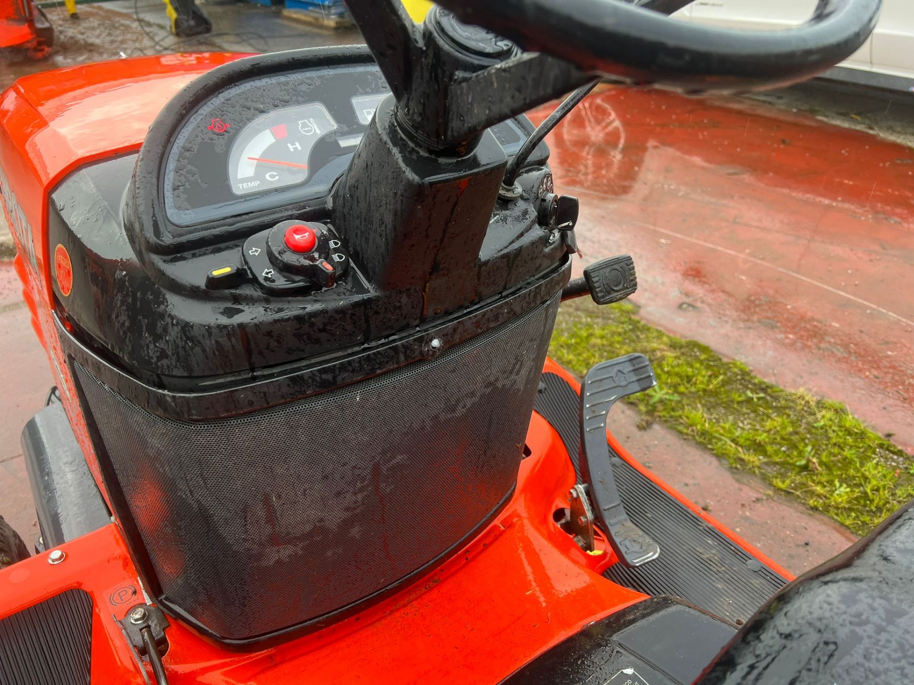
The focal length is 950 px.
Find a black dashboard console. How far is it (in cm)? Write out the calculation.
Location: (304, 339)
Opposite edges: (268, 636), (336, 51)
Span in pixels = sqrt((336 - 268)^2 + (636 - 51)^2) = 589 px
Actual span ≈ 50.4 cm
Distance from the camera = focal length * actual span / span in pixels = 950 * 50.4 / 589 = 81.3 cm
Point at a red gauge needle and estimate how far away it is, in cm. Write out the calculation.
Location: (279, 162)
Opposite edges: (248, 157), (307, 167)
Span in pixels = sqrt((307 - 248)^2 + (167 - 157)^2) = 60 px
Actual span ≈ 5.2 cm
Distance from the camera = focal length * actual span / span in pixels = 950 * 5.2 / 60 = 82.3 cm
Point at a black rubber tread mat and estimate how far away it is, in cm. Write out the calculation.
Location: (672, 529)
Opposite edges: (537, 396), (750, 615)
Span in pixels = sqrt((750 - 537)^2 + (615 - 396)^2) = 305 px
Actual span ≈ 43.9 cm
Distance from the camera = focal length * actual span / span in pixels = 950 * 43.9 / 305 = 136.7 cm
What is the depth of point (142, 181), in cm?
75.4
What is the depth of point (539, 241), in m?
0.87
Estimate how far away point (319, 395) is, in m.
0.78
